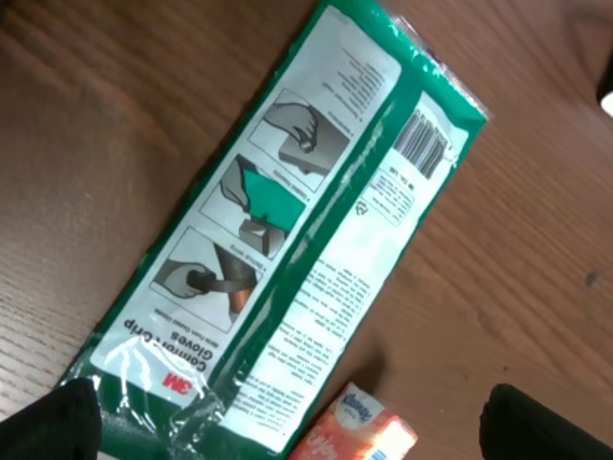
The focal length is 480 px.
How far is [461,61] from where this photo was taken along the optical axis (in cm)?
33.7

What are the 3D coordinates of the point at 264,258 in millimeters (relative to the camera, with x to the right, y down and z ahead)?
(-24, 17, 273)

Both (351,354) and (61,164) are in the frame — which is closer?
(61,164)

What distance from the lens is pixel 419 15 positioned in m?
0.32

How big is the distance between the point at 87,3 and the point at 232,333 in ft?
0.62

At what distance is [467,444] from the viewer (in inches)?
14.19

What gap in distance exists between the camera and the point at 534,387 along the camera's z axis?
0.39 m

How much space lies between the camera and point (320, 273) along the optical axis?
0.29 meters

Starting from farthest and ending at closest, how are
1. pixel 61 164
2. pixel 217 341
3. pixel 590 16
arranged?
pixel 590 16 > pixel 217 341 > pixel 61 164

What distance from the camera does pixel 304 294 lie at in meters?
0.28

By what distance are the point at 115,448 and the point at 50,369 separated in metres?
0.06

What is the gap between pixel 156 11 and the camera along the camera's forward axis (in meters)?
0.25

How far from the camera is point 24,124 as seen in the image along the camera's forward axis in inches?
9.14

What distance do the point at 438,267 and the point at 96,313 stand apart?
0.734 ft

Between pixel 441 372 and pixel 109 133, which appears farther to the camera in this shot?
pixel 441 372

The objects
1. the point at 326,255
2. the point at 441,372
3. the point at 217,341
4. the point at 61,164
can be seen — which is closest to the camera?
the point at 61,164

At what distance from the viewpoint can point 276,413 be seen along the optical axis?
285mm

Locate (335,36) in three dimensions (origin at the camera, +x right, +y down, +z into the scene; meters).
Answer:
(0.017, -0.113, 0.283)

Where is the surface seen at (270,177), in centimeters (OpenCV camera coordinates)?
(-2.0, -2.9, 27.0)

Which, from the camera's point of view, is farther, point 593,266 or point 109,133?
point 593,266

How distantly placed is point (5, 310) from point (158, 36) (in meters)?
0.16

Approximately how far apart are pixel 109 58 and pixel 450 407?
1.050 ft

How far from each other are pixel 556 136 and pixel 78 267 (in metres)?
0.35
